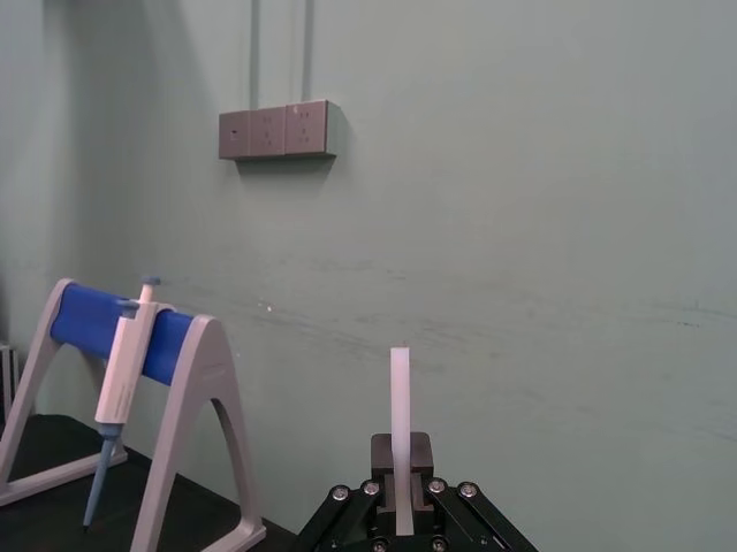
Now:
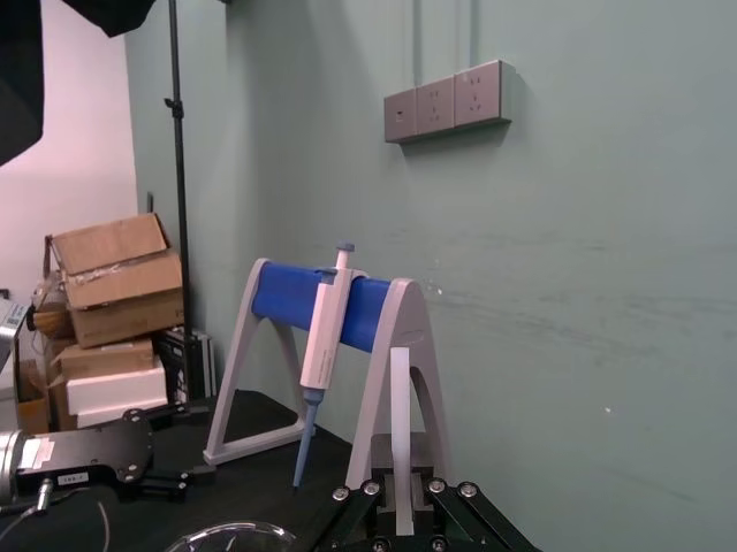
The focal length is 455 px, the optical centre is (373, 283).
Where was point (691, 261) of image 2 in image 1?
[469, 295]
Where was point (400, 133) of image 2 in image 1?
[234, 152]
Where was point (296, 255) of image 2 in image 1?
[123, 262]
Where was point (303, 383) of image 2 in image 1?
[98, 419]
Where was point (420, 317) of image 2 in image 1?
[222, 352]
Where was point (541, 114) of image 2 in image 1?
[361, 154]
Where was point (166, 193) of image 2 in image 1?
out of view
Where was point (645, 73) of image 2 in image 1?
[441, 133]
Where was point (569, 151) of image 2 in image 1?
[383, 190]
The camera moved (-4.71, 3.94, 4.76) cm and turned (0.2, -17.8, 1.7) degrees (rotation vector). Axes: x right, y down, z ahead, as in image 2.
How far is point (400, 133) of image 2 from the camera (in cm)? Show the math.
Match in image 1: (234, 152)
Lens distortion: small
With the camera's turn undone = (234, 152) rotated by (-0.2, 17.8, -1.7) degrees = (376, 161)
Disparity in y = 161 − 133 = 28 px
Pixels from centre = 161 − 283 = -122 px
Depth = (focal length × move down − pixels from centre × move ahead) / disparity = (455 × 3.94 − (-122) × 4.76) / 28 = (1792.7 − (-580.72)) / 28 = 2373.42 / 28 = 84.8 cm
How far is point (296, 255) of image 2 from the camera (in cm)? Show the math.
Match in image 1: (123, 262)
Lens distortion: small
With the camera's turn undone = (123, 262) rotated by (-0.2, 17.8, -1.7) degrees = (284, 270)
Disparity in y = 270 − 255 = 15 px
Pixels from centre = 270 − 283 = -13 px
Depth = (focal length × move down − pixels from centre × move ahead) / disparity = (455 × 3.94 − (-13) × 4.76) / 15 = (1792.7 − (-61.88)) / 15 = 1854.58 / 15 = 123.6 cm
